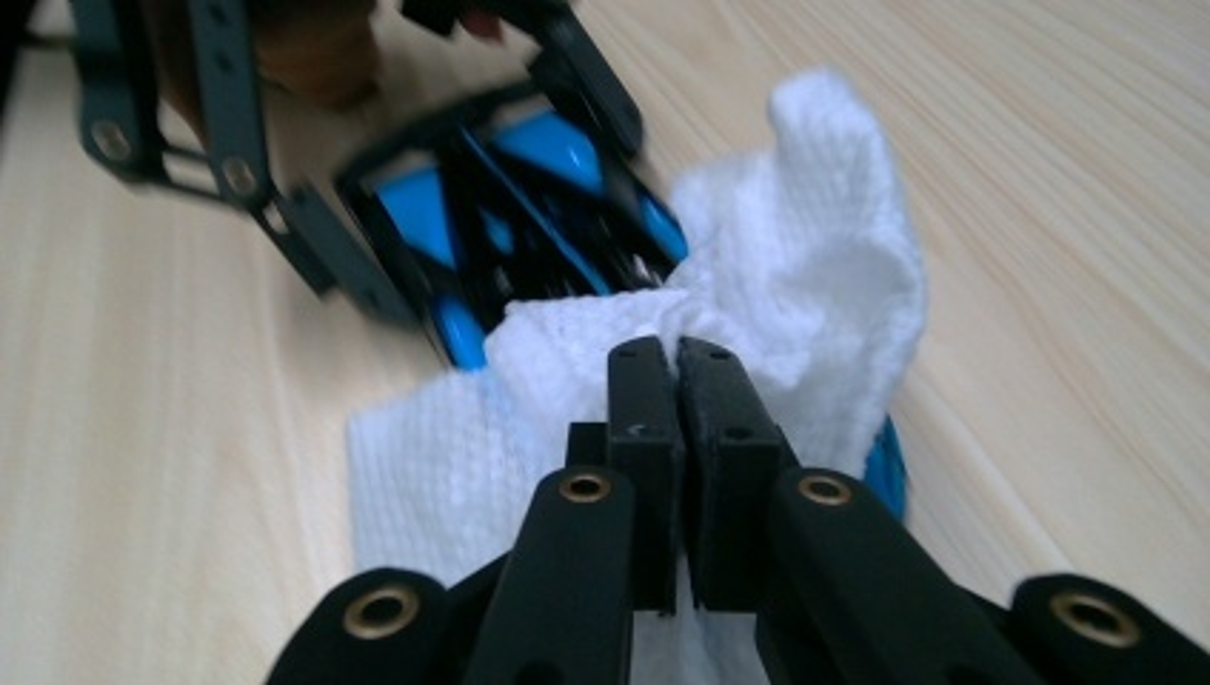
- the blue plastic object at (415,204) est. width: 1 cm.
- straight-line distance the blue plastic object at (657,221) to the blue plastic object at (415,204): 6 cm.
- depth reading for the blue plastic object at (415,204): 15 cm.
